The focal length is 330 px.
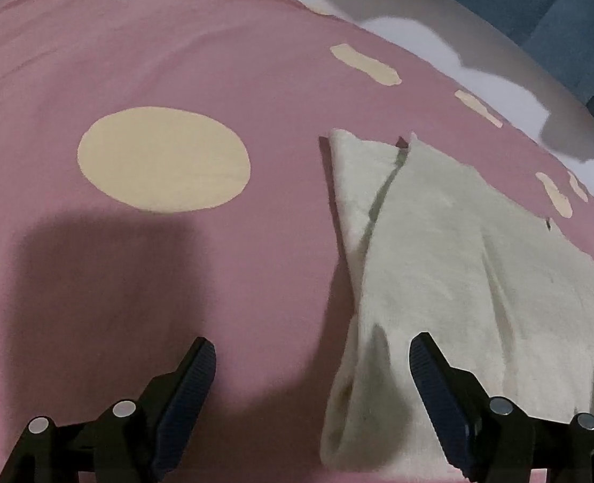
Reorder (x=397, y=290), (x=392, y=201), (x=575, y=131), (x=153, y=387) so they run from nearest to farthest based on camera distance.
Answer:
1. (x=153, y=387)
2. (x=397, y=290)
3. (x=392, y=201)
4. (x=575, y=131)

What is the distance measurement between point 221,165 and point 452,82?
1.855 feet

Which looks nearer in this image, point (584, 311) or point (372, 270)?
point (372, 270)

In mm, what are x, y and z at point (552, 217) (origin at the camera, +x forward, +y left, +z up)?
(353, -352, 38)

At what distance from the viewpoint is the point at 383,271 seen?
0.16m

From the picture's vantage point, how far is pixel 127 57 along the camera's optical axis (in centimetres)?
21.6

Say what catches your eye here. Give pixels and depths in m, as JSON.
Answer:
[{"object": "cream knit garment", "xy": [466, 248], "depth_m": 0.202}, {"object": "pink cloth", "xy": [43, 231], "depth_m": 0.110}]

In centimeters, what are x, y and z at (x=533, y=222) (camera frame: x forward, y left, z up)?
(30.3, -26.9, 2.5)

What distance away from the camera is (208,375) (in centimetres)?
9.9

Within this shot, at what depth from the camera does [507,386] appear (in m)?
0.14

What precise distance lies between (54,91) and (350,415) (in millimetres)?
262

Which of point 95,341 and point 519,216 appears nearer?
point 95,341

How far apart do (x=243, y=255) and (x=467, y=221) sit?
17.4 centimetres

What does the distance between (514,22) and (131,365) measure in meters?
0.72

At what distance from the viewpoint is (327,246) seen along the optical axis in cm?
16.2

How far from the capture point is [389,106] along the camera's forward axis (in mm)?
319

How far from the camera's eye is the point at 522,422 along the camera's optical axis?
56 millimetres

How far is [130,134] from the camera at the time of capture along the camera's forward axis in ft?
0.53
